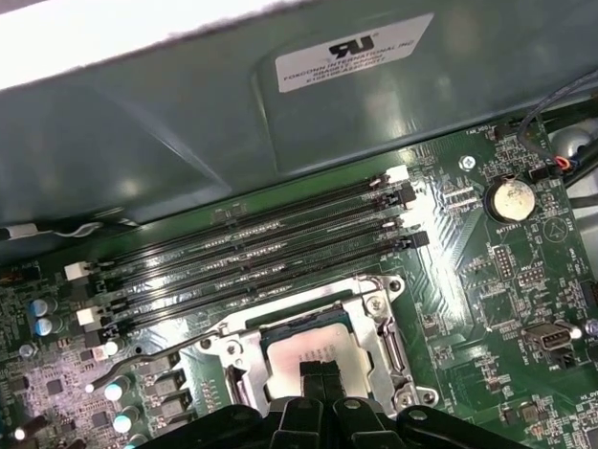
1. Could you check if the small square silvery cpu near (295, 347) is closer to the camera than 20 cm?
Yes
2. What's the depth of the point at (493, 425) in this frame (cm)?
Somewhere near 18.0 cm.
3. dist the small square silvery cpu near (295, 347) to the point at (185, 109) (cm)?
The distance is about 12.4 cm.
